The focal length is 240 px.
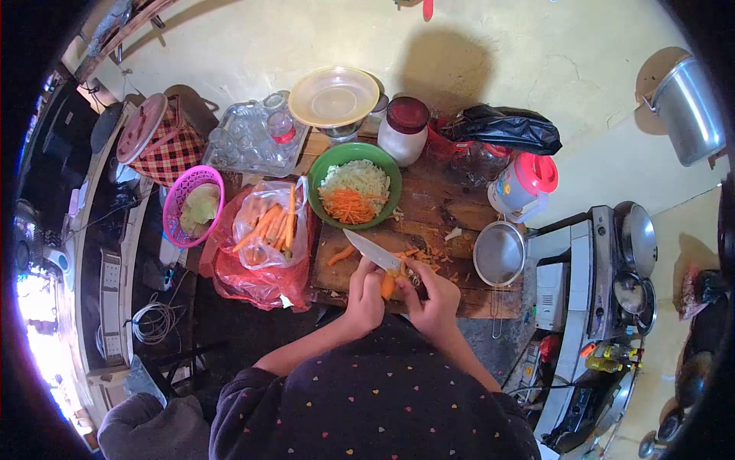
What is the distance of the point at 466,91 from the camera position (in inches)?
21.06

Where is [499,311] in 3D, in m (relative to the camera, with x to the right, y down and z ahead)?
(0.366, 0.242, 0.612)

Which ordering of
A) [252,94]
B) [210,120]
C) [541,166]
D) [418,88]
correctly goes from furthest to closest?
[210,120]
[252,94]
[418,88]
[541,166]

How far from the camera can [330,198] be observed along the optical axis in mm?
610

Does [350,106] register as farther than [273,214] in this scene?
No

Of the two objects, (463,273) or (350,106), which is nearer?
(350,106)

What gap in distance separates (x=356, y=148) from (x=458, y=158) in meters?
0.328

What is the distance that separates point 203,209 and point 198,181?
0.177 m

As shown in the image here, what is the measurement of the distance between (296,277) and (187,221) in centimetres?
39.5

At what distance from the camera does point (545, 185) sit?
0.449m

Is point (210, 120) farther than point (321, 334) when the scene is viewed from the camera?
Yes

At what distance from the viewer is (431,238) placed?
2.106ft

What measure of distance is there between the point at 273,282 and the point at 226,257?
183mm

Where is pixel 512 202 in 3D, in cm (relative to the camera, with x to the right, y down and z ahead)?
(36.4, -7.7, 55.9)

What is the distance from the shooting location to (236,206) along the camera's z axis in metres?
0.595

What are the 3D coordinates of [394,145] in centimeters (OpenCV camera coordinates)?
(4.5, -22.3, 58.7)

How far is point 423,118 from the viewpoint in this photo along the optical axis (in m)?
0.515

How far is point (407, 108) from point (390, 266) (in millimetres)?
395

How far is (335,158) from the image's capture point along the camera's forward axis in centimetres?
61.3

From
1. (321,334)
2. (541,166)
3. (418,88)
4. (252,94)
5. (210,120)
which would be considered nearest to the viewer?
(321,334)

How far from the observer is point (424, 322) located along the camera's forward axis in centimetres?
30.7

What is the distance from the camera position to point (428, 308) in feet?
0.993

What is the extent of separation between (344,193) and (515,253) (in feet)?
1.671
